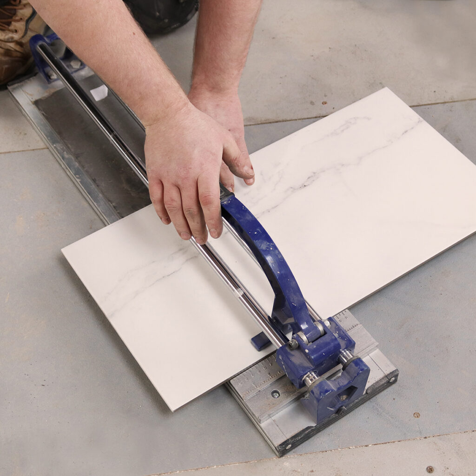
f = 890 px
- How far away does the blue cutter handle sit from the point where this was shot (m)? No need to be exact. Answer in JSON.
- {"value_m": 1.2}
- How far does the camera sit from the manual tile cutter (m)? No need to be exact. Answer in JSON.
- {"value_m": 1.2}
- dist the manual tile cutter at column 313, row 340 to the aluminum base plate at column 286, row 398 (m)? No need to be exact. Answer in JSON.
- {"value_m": 0.1}
